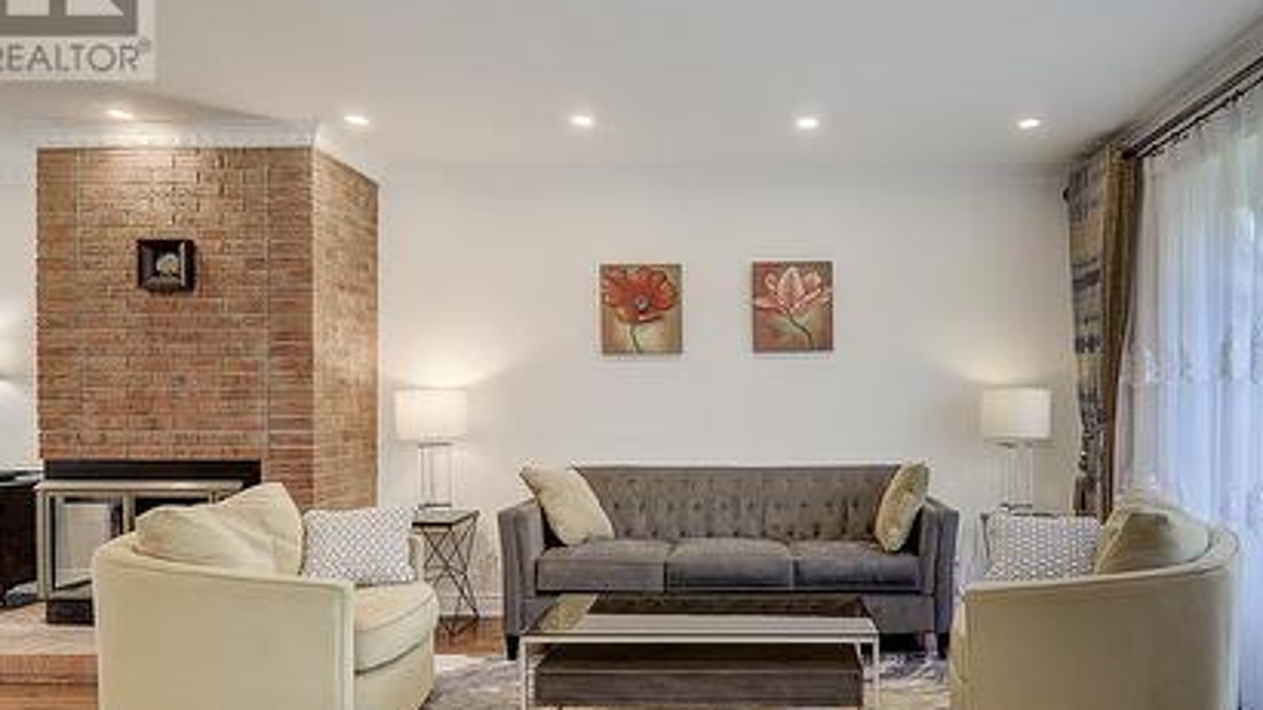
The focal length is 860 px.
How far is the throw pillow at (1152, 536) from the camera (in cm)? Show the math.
Opposite edges: (1098, 544), (1211, 533)
Actual size ≈ 36.9 cm
Size in pixels = √((1211 - 1098)² + (544 - 533)²) = 114 px
Depth = focal length × actual size / size in pixels = 860 × 36.9 / 114 = 278.4 cm
